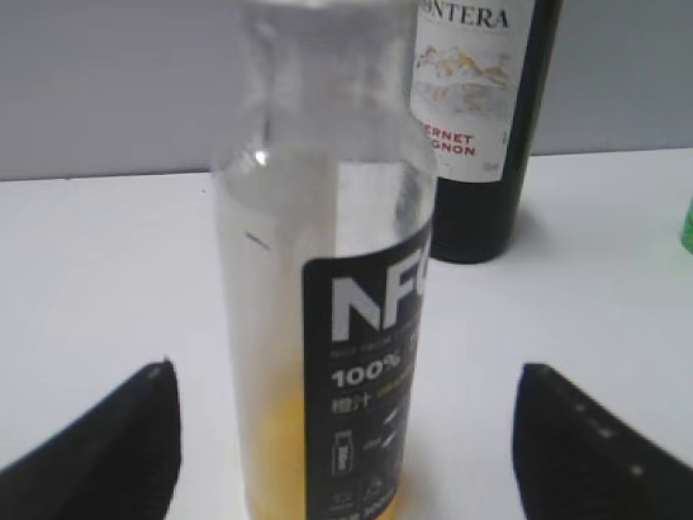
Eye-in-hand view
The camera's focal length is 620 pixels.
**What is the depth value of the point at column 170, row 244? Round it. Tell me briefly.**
The point at column 170, row 244 sits about 35 centimetres away.

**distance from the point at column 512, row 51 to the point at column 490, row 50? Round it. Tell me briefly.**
My estimate is 1 centimetre.

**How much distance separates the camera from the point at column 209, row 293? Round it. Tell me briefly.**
The camera is 32 centimetres from the point at column 209, row 293.

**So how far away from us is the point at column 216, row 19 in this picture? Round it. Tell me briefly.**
36 centimetres or so.

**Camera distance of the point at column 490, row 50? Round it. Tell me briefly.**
About 28 centimetres from the camera.

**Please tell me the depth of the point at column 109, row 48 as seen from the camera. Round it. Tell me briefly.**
It's 36 centimetres away.

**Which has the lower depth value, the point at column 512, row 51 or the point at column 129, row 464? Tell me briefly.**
I'd say the point at column 129, row 464.

